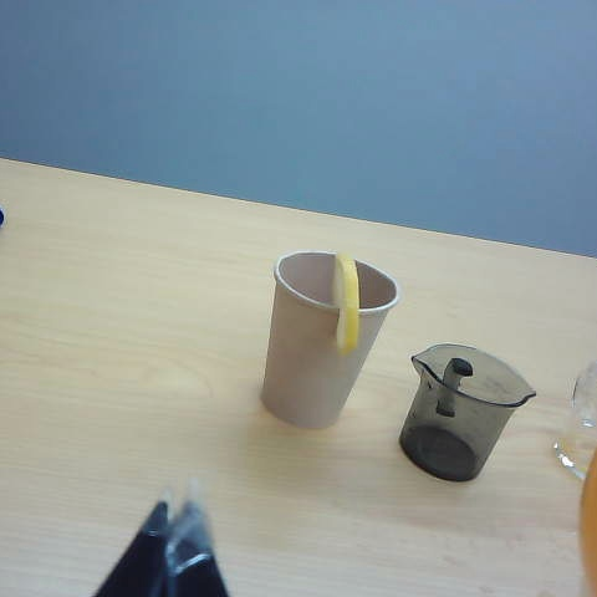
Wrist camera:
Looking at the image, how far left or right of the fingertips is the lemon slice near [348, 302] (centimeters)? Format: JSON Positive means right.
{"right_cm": 6.5}
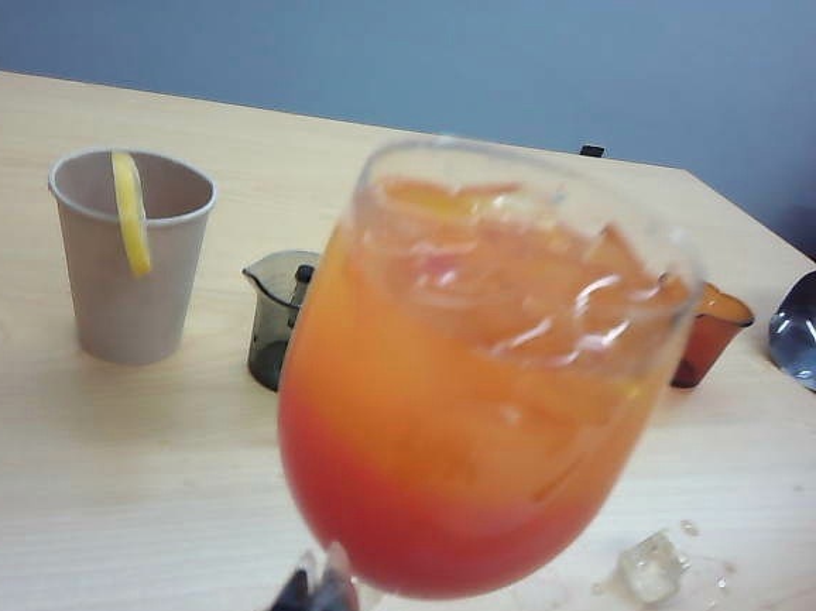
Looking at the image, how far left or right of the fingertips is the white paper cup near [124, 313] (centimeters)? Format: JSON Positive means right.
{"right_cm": -11.6}
